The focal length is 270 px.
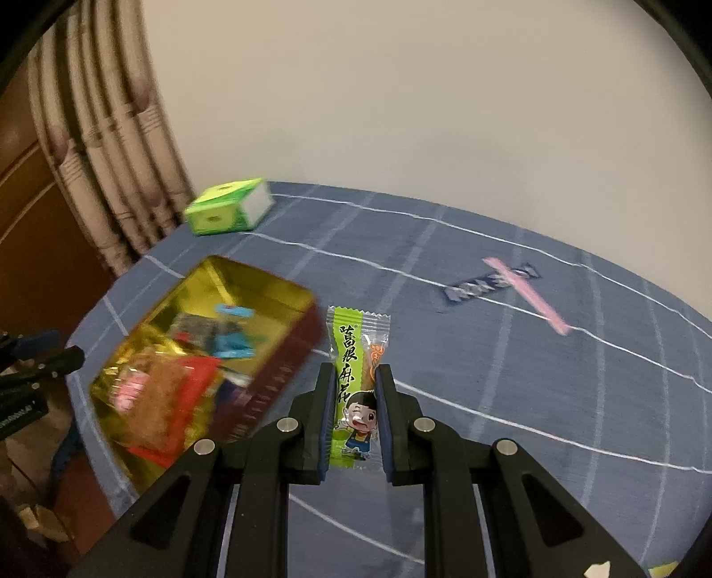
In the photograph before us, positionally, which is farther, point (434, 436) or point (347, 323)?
point (347, 323)

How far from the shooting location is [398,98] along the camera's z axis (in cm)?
31.8

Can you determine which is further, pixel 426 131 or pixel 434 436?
pixel 426 131

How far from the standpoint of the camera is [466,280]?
0.289 m

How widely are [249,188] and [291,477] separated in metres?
0.439

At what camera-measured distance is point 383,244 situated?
13.65 inches

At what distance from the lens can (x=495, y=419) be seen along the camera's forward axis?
0.184 m

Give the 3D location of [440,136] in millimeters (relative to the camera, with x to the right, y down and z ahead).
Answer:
(124, -239, 331)

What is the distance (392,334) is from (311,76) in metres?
0.439

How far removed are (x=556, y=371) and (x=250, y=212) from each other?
46.3 centimetres

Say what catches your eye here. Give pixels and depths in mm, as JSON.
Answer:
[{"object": "green plastic-wrapped snack packet", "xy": [354, 378], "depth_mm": 112}, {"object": "blue checked desk", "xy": [512, 365], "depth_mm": 214}, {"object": "shiny gold rectangular tin", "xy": [267, 289], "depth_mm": 286}]

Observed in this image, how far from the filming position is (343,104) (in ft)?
1.196

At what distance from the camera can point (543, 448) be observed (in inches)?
6.20

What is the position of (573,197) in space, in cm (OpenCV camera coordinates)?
(30.5, -14.6, 27.1)

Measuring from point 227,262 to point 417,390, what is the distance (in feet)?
0.806

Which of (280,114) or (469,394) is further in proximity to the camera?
(280,114)

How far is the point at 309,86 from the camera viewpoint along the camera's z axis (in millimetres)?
363

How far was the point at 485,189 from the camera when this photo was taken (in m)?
0.348
